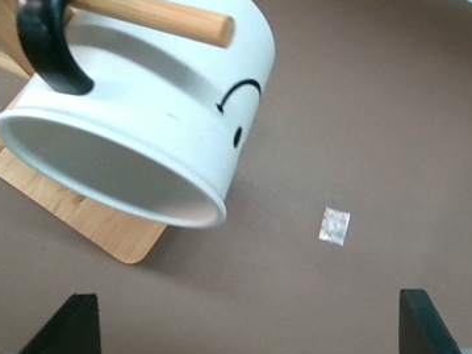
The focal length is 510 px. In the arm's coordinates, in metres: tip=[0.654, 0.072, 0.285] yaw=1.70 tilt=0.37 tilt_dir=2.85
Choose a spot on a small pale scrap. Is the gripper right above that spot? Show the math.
Small pale scrap: at (334, 224)
Spot straight below the gripper: (224, 263)
Error right in the picture ≈ 0.101 m
Error up in the picture ≈ 0.031 m
Picture right, in the arm's axes = (cos(yaw), sin(yaw)) = (cos(1.70), sin(1.70)) = (-0.129, 0.992)
Picture up, in the arm's axes = (-sin(yaw), cos(yaw)) = (-0.992, -0.129)
Move = error right * picture right + error up * picture up = 0.101 * (-0.129, 0.992) + 0.031 * (-0.992, -0.129) = (-0.044, 0.096) m
New position = tip + move = (0.654, 0.072) + (-0.044, 0.096) = (0.610, 0.168) m
Distance to move = sqrt((-0.044)^2 + 0.096^2) = 0.106 m
Lined up (within 0.02 m)? 0.106 >= 0.02, so no
